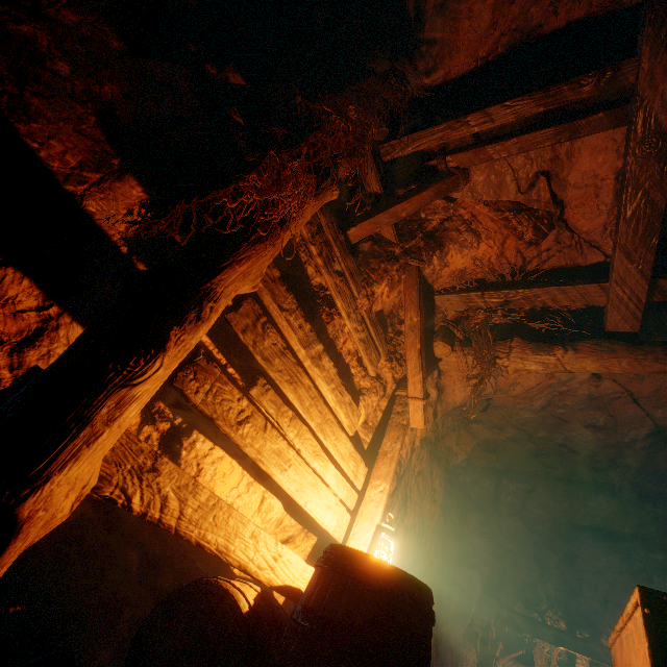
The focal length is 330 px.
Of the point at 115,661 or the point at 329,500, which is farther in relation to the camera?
the point at 329,500

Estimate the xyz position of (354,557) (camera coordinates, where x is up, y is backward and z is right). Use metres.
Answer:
(-1.12, -1.67, 0.11)

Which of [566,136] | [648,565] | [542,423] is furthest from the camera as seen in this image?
[648,565]

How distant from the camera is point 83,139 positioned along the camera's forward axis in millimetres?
1650

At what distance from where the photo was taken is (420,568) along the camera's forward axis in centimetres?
550

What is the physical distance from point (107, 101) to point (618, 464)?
7.97 meters

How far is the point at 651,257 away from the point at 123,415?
4.02 m

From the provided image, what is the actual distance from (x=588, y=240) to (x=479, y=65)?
198 centimetres

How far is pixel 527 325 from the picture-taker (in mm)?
4012

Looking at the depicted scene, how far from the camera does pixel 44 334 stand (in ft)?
5.28

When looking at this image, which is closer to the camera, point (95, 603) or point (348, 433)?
point (95, 603)

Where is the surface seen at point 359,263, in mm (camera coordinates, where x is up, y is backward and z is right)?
(721, -3418, 262)

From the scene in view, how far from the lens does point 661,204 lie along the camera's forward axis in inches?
103

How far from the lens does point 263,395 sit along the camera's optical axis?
2211 mm

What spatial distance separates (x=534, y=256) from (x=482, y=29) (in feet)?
7.12

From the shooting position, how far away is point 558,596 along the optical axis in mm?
8570

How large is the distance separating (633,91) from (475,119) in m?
1.00

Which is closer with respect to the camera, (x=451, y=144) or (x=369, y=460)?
(x=451, y=144)

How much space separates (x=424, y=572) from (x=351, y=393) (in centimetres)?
420

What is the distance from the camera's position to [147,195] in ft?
6.27

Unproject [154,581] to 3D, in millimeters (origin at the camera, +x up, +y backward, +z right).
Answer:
(-1558, -2100, -1125)

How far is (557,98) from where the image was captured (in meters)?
2.46

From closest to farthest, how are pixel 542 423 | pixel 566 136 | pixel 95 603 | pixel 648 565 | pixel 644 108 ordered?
pixel 95 603
pixel 644 108
pixel 566 136
pixel 542 423
pixel 648 565
